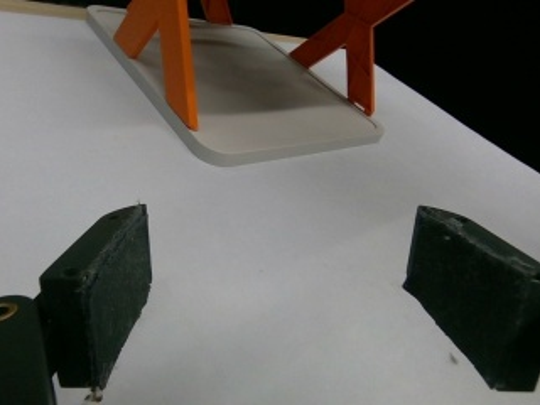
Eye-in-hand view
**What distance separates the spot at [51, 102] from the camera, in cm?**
Estimated at 24 centimeters.

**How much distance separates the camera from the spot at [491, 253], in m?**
I'd estimate 0.08 meters.

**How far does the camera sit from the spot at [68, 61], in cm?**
The depth is 29 centimeters.

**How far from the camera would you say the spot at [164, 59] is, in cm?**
26 centimeters or so.

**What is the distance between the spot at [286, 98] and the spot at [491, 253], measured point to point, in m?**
That's roughly 0.32 meters.

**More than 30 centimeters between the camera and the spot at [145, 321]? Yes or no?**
no

